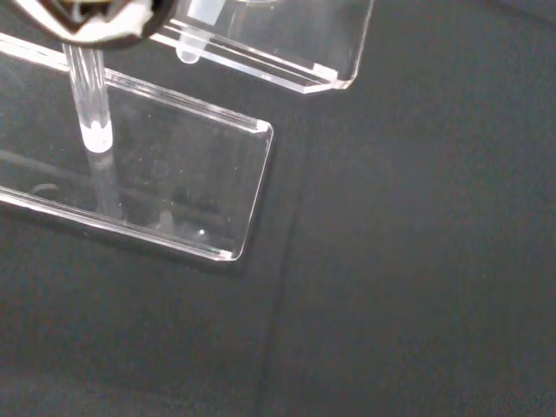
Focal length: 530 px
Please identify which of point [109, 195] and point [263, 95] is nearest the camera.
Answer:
point [109, 195]
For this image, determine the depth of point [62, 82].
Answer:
32.8 cm
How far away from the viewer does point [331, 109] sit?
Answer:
37.3 cm
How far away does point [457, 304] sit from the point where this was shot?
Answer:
34.9 cm
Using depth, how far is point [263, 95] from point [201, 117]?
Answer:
4.8 cm
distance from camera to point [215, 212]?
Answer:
32.6 cm
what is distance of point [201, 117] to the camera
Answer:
34.3 cm
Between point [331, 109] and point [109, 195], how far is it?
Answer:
16.2 cm
